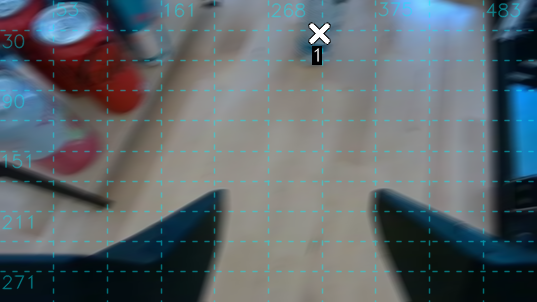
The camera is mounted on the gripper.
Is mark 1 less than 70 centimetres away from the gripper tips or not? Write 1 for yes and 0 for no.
1
